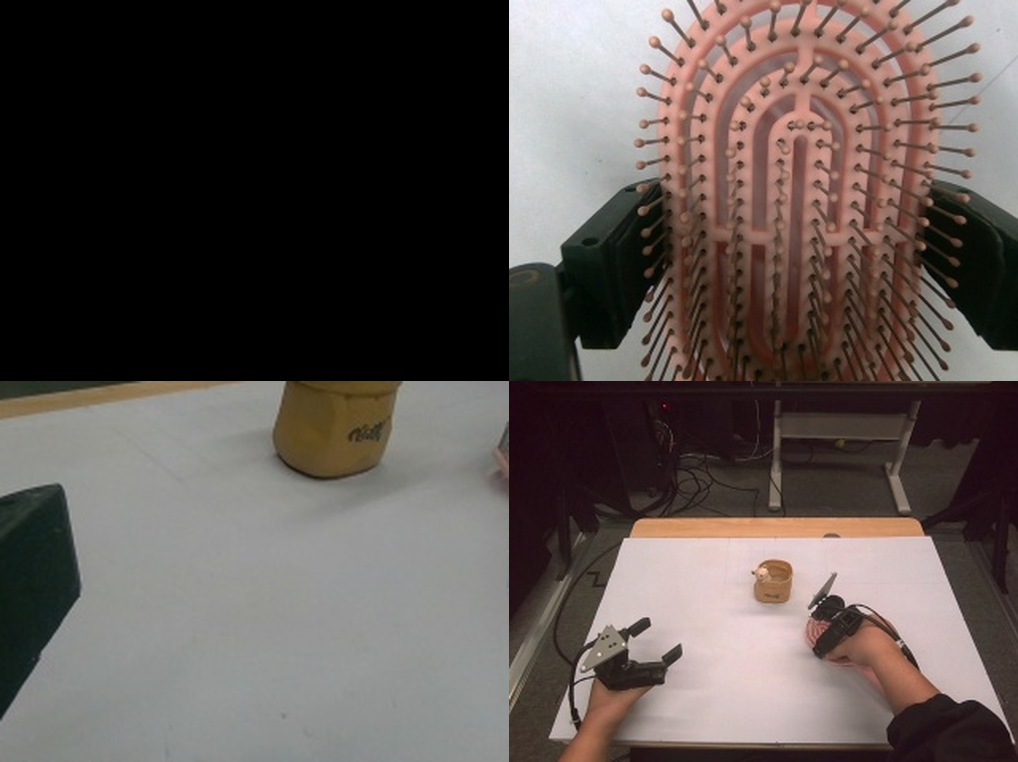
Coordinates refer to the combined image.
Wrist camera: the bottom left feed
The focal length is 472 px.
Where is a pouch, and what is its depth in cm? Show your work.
Location: (339, 410)
Endpoints: (282, 398), (390, 420)
Span in the image = sqrt((390 - 282)**2 + (420 - 398)**2) = 110 px
Real span ~ 7.5 cm
Depth = focal length * real span / span in the image = 472 * 7.5 / 110 = 32.2 cm
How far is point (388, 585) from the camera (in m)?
0.24
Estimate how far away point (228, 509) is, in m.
0.28
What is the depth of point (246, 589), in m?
0.22
